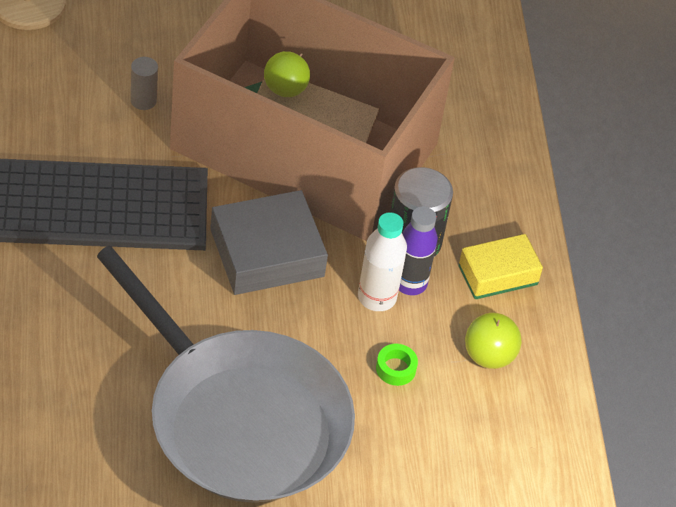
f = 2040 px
What distance is the pan near [244, 406] from the camera at?
=> 2.46 metres from the camera.
Would you say the spot at [601, 123] is behind the cylinder near [144, 83], depth-wise, from the camera's view? Return a boolean.
=> True
Range to the spot at [595, 308]?
=> The depth is 3.56 metres.
Tell me the distance between the pan near [244, 406] and the spot at [145, 0].
=> Straight line: 0.70 metres.
Is the box near [268, 242] less than 5 metres out from the lens? Return a boolean.
=> True
What's the distance from my viewpoint to the spot at [313, 362]?
=> It's about 2.47 metres away.
How far off is the cylinder near [144, 83] from the spot at [601, 123]?
=> Estimated: 1.35 metres.
Tell me how far into the scene the spot at [77, 207] sits, measured from the camera.
=> Around 2.61 metres.
